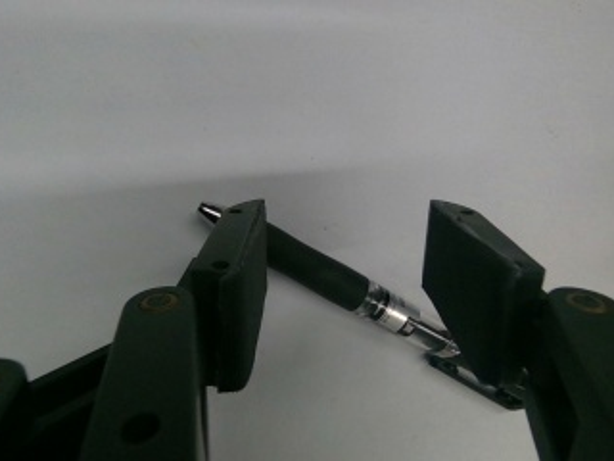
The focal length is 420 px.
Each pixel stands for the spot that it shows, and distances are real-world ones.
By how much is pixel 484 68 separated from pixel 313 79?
0.238 feet

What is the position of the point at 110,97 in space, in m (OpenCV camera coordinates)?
(-0.053, -0.036, 0.113)

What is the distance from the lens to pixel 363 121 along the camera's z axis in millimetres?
140

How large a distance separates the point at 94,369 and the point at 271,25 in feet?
0.361

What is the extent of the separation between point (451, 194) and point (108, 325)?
0.390ft

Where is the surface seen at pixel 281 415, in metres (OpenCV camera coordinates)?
(-0.008, 0.056, 0.125)

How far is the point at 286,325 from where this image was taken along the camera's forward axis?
0.127 meters

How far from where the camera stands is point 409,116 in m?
0.146

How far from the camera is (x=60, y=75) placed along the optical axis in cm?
10.9

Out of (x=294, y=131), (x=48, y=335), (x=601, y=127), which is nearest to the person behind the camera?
(x=48, y=335)

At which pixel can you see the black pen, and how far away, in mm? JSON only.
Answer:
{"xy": [315, 271], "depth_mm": 122}

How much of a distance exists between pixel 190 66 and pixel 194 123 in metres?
0.017

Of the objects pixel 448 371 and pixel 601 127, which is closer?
pixel 448 371

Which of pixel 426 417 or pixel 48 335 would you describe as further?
pixel 426 417

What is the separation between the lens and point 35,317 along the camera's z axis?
0.105m

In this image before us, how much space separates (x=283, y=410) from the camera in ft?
0.412

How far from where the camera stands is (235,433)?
4.73 inches

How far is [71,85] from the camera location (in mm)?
110
